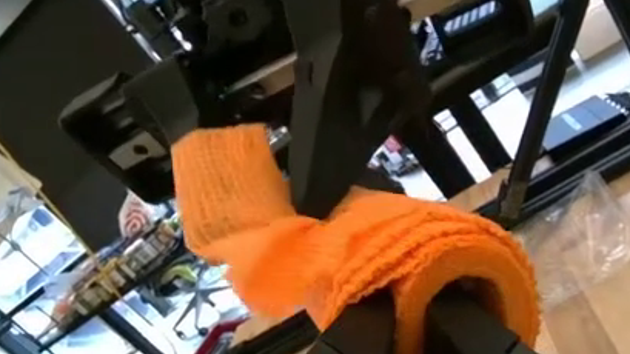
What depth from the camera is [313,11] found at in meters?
0.158

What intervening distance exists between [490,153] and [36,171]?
329.2 cm

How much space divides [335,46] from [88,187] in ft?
12.450

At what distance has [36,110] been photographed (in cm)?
347.1

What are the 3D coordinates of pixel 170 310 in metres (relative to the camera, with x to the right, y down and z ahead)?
(-1.049, 0.973, 3.631)

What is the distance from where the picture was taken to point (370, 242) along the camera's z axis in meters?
0.096

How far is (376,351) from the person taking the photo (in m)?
0.069

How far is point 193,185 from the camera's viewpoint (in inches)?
5.60

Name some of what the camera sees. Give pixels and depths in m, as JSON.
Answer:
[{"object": "small roll", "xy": [458, 262], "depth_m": 0.086}]

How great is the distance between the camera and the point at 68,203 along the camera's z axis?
3.645 m

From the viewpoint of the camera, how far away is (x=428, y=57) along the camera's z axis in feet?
0.629

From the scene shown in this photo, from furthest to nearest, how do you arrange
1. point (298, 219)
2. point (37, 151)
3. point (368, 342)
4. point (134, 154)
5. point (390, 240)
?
point (37, 151), point (134, 154), point (298, 219), point (390, 240), point (368, 342)

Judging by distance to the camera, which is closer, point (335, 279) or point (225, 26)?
point (335, 279)

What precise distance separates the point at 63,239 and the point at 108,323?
1186 mm

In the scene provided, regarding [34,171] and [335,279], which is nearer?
[335,279]

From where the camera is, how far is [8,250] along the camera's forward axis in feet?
12.577

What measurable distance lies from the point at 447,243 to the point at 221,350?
106.27 inches

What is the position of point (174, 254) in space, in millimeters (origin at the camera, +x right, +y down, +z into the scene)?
(-609, 343, 2201)
